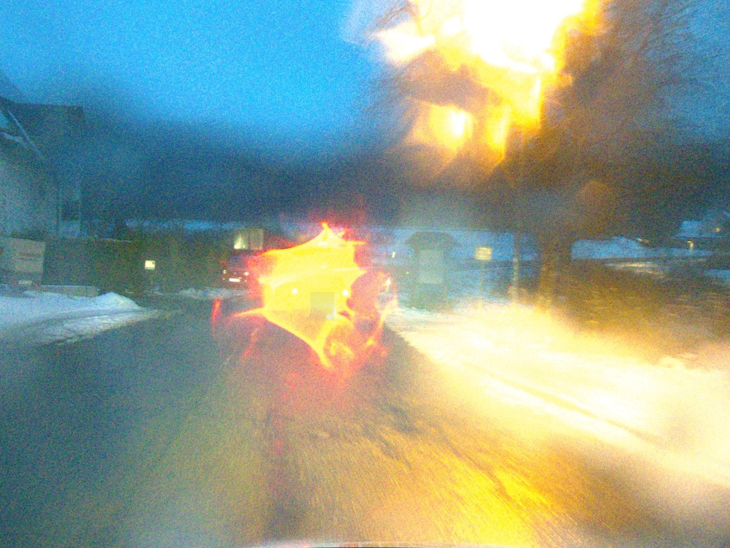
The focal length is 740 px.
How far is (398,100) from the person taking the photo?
59.3 feet

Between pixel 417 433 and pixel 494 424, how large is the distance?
935 millimetres

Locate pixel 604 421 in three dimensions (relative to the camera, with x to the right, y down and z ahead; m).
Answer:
(2.46, 1.44, 7.59)

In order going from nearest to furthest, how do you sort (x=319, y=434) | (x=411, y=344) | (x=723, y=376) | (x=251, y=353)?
(x=319, y=434) → (x=723, y=376) → (x=251, y=353) → (x=411, y=344)

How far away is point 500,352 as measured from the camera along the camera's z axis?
1367cm

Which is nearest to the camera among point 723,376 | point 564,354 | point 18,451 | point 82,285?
point 18,451

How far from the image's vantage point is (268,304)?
17886mm

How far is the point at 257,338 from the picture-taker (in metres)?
17.1

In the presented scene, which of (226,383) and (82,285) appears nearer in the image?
(226,383)

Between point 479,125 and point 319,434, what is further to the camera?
point 479,125

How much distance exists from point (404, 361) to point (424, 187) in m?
8.89

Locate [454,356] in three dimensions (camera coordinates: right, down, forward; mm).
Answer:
(1568, 1377, 12915)

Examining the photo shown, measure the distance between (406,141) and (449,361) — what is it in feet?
25.1

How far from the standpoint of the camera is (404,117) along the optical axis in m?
17.5

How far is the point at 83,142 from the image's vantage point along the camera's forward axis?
37.9 metres

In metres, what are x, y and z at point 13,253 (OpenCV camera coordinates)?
(-9.76, -0.54, 20.39)

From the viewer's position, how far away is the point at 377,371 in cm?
1141

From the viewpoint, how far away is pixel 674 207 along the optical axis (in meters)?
19.5

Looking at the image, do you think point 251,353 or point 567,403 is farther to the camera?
point 251,353

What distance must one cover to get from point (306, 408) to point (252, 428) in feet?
3.70

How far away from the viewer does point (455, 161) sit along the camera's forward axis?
18675 mm

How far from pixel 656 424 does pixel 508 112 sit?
11061mm

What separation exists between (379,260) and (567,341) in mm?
29426
